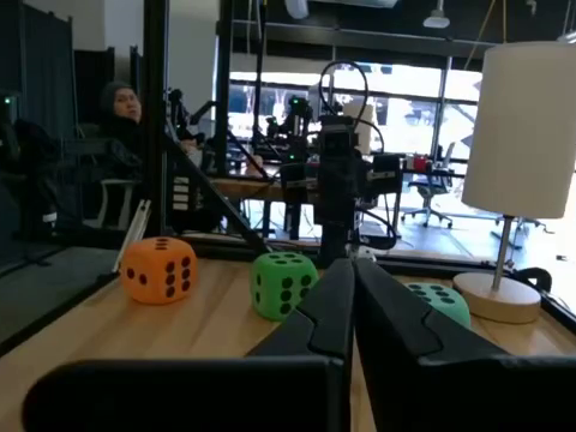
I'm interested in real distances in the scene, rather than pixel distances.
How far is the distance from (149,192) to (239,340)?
15.77 inches

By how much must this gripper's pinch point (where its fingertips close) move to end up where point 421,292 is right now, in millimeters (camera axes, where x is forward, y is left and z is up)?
(367, -147, -77)

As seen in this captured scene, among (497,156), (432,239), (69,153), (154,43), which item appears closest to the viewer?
(497,156)

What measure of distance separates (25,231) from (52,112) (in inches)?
110.64

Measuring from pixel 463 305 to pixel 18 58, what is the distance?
135.48 inches

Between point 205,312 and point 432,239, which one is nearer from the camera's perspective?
point 205,312

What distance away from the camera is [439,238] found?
3935 mm

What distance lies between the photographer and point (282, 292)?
1.764ft

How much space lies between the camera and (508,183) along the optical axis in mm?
543

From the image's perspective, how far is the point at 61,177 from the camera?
2.859 feet

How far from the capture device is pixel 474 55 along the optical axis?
14.357 feet

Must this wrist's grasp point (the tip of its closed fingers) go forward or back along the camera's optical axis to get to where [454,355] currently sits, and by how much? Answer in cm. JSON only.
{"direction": "back", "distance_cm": 5.1}

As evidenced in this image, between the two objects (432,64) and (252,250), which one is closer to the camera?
(252,250)

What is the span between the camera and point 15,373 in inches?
16.37

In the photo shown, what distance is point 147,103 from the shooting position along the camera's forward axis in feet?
2.45

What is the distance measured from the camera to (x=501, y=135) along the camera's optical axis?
54.0 cm

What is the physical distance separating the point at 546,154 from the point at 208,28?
10.722 feet

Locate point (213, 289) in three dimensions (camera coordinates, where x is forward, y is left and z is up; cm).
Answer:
(64.6, 12.0, -11.9)

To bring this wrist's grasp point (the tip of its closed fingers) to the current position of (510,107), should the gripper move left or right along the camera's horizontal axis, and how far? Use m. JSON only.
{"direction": "right", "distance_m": 0.295}

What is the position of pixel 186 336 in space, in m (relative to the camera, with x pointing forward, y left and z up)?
(0.501, 0.125, -0.151)

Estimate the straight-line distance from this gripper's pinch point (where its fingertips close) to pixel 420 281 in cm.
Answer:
67.5

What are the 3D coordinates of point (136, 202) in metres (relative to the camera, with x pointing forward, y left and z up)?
(0.874, 0.325, 0.030)

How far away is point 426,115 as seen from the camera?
4.54 meters

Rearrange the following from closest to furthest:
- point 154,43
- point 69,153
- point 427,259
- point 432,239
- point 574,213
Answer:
1. point 154,43
2. point 427,259
3. point 69,153
4. point 432,239
5. point 574,213

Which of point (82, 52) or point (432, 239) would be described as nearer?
point (82, 52)

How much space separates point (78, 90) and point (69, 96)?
0.11 meters

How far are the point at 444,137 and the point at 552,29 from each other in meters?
1.70
